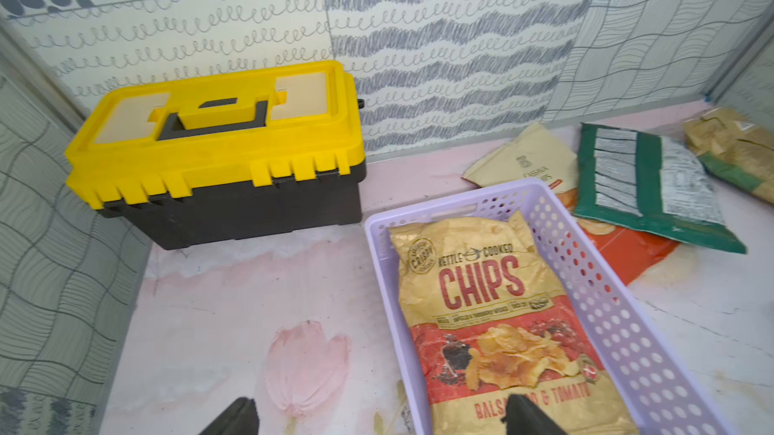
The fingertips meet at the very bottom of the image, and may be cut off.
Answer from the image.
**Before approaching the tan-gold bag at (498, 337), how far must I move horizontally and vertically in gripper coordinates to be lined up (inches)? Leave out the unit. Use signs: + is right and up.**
[+5.2, -5.6]

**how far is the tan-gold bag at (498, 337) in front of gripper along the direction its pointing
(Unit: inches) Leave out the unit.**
7.3

